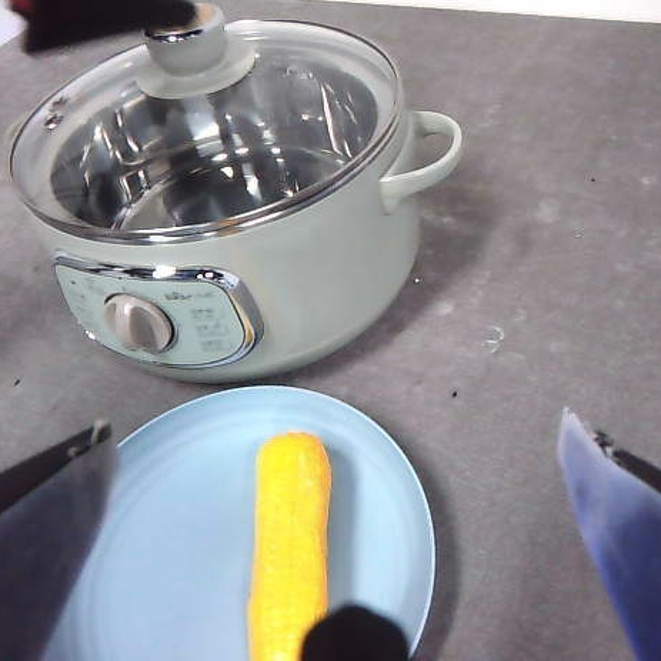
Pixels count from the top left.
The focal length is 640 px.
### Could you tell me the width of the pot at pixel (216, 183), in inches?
My estimate is 9.2 in.

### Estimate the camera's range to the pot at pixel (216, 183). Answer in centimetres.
50.5 cm or so.

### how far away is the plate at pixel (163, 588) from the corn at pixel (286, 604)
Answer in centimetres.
Approximately 7.7 cm.

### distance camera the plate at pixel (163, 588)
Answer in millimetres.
I'd estimate 333 mm.

